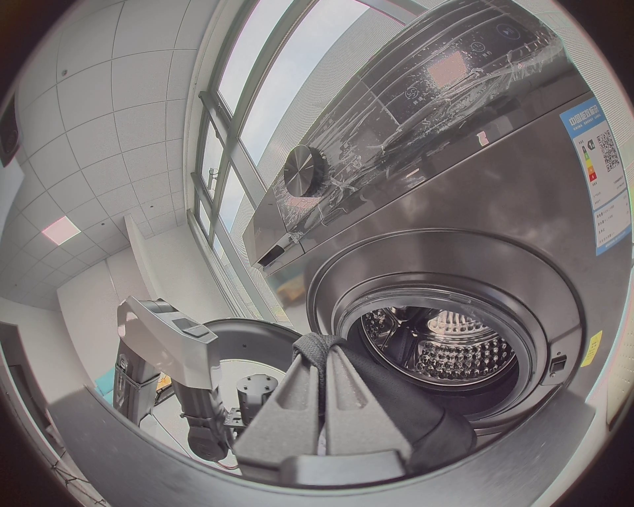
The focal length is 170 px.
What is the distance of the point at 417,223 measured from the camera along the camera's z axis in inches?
5.37

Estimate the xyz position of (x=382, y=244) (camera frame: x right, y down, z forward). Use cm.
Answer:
(6.8, -1.0, 17.2)

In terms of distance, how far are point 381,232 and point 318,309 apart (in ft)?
0.665

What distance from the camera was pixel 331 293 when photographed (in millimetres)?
270

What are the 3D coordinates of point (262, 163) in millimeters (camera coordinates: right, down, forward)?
(-454, -752, 1300)

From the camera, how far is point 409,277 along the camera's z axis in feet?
0.564

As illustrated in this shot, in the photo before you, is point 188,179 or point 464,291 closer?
point 464,291

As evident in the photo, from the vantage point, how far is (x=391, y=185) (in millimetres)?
135

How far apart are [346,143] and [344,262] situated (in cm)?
13.9

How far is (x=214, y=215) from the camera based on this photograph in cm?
252.7

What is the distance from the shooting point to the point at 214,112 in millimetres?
1292

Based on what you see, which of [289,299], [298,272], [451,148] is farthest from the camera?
[289,299]

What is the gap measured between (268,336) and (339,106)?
0.377 m

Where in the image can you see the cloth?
(396, 403)

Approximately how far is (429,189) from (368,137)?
67 mm

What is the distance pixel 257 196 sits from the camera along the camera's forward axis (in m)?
1.308

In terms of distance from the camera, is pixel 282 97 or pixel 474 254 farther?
pixel 282 97

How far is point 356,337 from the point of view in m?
0.326
